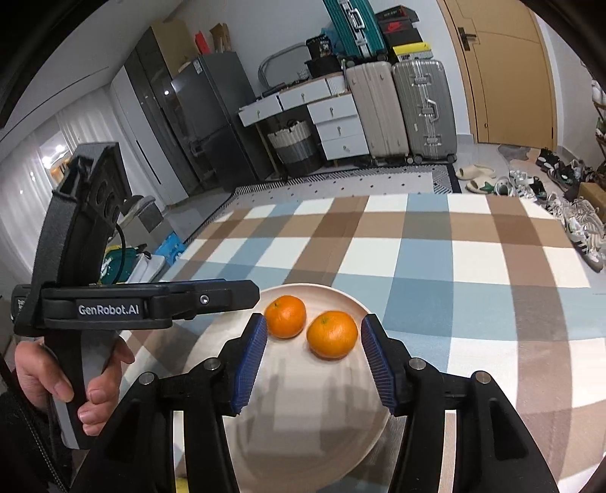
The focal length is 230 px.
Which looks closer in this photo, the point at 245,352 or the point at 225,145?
the point at 245,352

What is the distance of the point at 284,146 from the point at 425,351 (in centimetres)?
188.5

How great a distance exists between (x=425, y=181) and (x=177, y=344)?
4.641 ft

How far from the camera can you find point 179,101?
5.229ft

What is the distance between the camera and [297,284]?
23.4 cm

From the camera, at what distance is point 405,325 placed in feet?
0.63

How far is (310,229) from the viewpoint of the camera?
35.8cm

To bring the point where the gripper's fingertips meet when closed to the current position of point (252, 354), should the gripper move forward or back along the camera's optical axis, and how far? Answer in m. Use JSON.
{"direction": "back", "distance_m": 0.034}

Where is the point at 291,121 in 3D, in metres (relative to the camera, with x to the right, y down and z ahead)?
(-0.197, -1.220, 1.748)

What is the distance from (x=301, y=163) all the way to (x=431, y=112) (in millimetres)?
1104

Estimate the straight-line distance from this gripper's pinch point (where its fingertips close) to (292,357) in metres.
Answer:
0.09

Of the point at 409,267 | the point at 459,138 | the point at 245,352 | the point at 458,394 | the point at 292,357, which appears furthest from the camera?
the point at 459,138

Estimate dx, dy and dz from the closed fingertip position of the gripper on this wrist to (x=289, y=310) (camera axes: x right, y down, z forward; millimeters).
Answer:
(-23, 6, 75)

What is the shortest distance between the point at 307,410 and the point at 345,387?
3.6 cm

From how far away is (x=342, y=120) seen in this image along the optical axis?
4.692 feet

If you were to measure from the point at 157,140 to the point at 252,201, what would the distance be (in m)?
1.87

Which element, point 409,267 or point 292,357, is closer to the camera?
point 292,357

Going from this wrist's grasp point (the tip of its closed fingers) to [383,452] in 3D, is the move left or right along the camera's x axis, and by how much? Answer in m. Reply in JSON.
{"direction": "right", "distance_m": 0.048}

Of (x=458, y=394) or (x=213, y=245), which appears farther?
(x=213, y=245)

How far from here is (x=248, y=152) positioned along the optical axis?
1907 millimetres

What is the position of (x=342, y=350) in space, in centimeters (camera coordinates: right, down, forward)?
(2.2, 6.8, 17.0)

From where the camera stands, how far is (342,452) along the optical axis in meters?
0.12

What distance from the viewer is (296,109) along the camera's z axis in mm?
1759

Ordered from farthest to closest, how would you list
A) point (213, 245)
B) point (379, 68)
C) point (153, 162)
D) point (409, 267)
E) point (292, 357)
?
point (153, 162)
point (379, 68)
point (213, 245)
point (409, 267)
point (292, 357)

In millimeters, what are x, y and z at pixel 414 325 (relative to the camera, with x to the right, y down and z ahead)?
(89, 56, 188)

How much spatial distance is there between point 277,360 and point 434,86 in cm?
160.2

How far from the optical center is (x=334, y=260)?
28.9 centimetres
